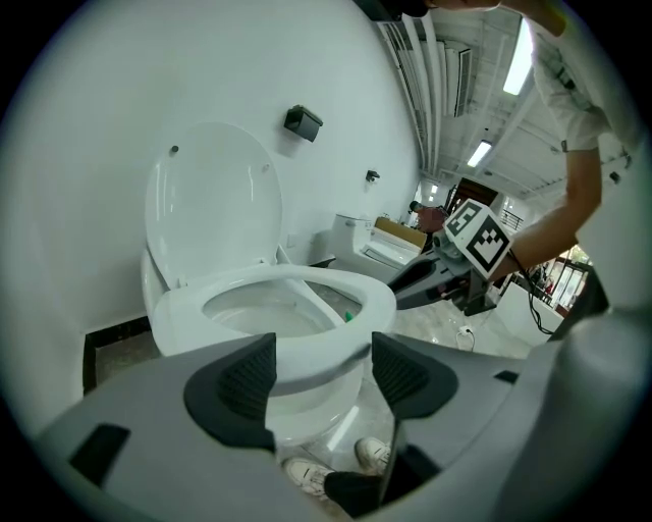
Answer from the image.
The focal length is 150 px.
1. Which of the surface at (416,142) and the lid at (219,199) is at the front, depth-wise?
lid at (219,199)
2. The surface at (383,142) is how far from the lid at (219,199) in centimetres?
193.8
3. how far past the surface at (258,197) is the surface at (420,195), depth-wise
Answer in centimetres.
470.5
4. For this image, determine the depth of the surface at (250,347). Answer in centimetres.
6.4
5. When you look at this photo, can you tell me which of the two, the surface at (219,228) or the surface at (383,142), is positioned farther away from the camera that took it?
surface at (383,142)
